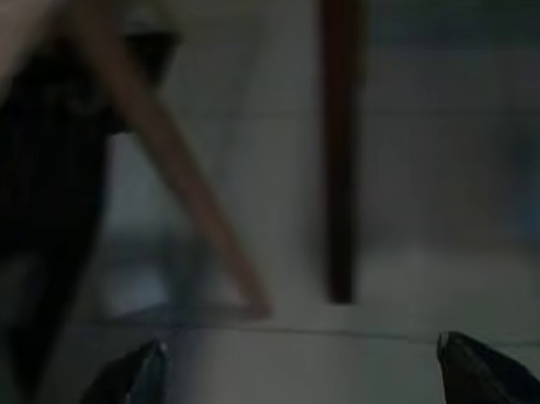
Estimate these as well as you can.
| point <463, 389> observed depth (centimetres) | 10.1 |
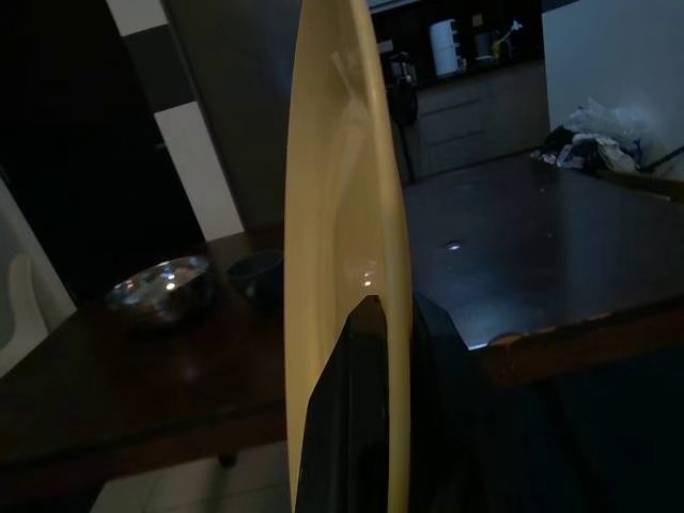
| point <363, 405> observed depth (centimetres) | 6.8 |
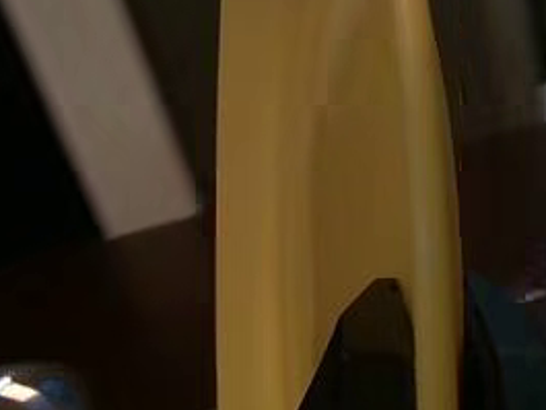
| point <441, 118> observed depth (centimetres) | 7.2 |
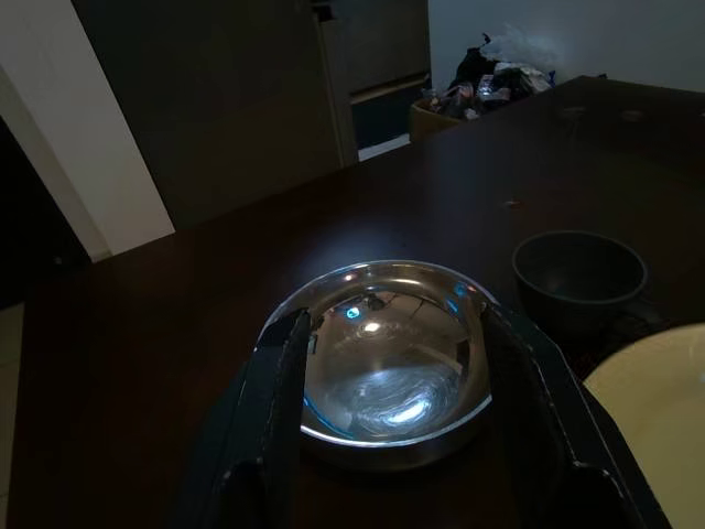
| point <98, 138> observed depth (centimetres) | 82.9 |
